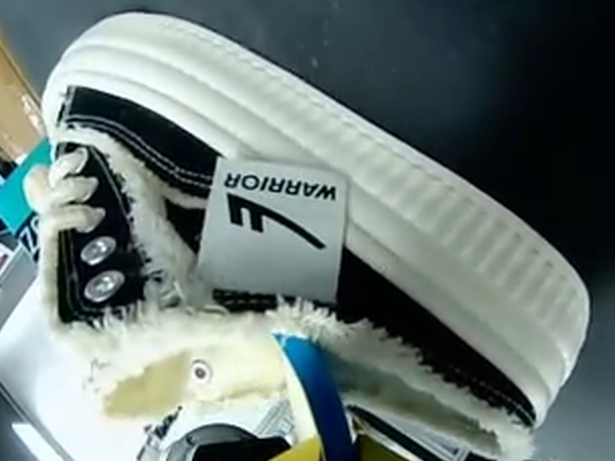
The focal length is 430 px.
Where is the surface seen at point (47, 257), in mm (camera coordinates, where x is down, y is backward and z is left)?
(7, -120, 85)

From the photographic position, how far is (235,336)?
10.3 centimetres

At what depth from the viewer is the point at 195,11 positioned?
12.8cm

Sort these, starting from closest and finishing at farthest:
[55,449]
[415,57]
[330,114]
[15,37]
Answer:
[415,57], [330,114], [15,37], [55,449]

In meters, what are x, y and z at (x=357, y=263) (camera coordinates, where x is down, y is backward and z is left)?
(0.008, -0.103, -0.012)

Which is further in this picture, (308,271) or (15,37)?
(15,37)

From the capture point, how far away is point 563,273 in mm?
96

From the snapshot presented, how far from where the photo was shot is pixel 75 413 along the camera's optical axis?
276.4 centimetres

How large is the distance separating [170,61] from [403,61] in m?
0.078

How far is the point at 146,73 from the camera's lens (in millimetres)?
129

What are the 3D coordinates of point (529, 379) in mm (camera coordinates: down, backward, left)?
(37, -92, -56)

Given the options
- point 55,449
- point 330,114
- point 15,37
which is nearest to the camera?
point 330,114

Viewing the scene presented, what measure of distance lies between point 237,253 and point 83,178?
7.3 cm

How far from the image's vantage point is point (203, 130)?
0.400 ft

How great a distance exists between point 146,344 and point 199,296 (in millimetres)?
19

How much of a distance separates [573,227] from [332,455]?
0.269ft

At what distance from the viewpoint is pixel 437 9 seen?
7.5cm

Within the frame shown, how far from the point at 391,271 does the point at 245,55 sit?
0.083 metres

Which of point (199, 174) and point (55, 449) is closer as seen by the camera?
point (199, 174)

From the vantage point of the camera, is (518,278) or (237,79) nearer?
(518,278)

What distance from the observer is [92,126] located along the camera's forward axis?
138mm

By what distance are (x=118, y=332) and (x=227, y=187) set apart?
49 mm

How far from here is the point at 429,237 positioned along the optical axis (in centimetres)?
10.0
